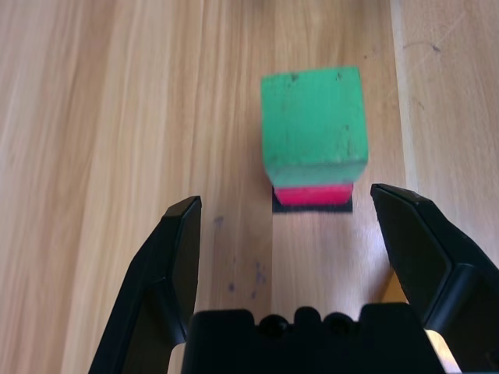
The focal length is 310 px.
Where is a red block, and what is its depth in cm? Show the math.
Position in the image: (337, 194)
Edges: (277, 197), (351, 194)
Size in the image = √((351 - 277)² + (197 - 194)²) = 74 px
True size ≈ 4.0 cm
Depth = focal length × true size / size in the image = 310 × 4.0 / 74 = 16.8 cm
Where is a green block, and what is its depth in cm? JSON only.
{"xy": [314, 132], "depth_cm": 11.9}
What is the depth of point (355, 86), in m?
0.121
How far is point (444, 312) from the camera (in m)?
0.081
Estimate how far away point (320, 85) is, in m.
0.123
